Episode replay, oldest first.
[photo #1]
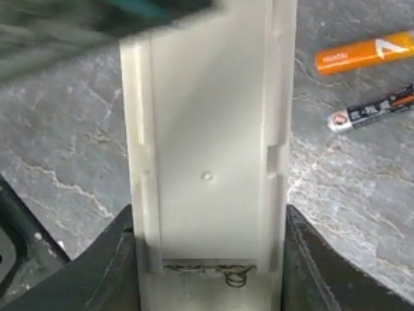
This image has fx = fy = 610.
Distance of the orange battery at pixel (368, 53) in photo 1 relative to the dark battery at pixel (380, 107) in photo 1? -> About 1 inch.
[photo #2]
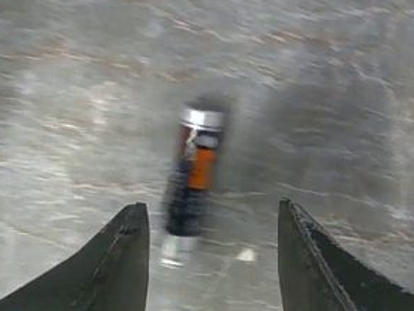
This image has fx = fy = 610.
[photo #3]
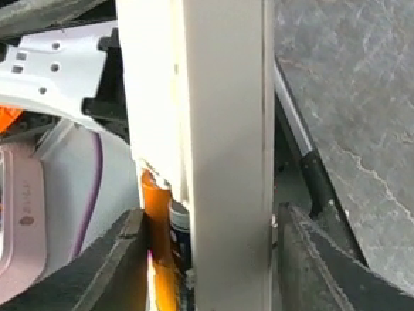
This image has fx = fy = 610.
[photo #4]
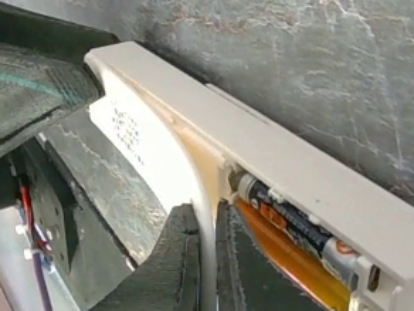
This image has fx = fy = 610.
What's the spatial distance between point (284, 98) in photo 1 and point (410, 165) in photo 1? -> Straight line: 6 inches.
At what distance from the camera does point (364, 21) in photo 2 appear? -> It's 6 inches away.
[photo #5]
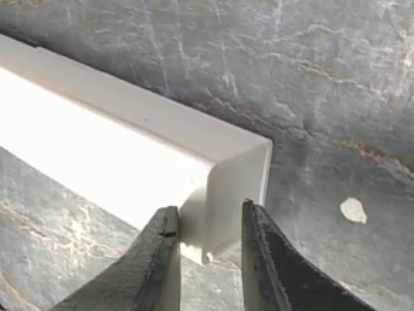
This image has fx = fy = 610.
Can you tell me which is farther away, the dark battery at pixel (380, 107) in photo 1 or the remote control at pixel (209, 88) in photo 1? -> Probably the dark battery.
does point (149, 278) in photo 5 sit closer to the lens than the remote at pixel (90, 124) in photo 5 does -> yes
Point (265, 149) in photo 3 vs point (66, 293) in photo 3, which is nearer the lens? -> point (66, 293) in photo 3
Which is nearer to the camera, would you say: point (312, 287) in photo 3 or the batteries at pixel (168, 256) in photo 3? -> The closer one is point (312, 287) in photo 3.
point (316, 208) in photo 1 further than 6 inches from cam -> yes
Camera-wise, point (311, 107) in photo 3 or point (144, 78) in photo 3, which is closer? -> Point (144, 78) in photo 3 is closest.
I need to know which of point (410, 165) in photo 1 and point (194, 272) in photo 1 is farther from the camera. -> The farther one is point (410, 165) in photo 1.
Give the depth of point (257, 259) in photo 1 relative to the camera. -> I'd estimate 5 inches.
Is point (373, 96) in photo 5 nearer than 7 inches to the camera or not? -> yes
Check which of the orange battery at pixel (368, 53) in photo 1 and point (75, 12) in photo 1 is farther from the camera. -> The orange battery at pixel (368, 53) in photo 1.
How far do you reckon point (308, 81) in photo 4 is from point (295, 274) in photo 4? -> They're about 2 inches apart.
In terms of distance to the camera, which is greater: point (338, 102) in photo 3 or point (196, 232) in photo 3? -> Point (338, 102) in photo 3 is farther.
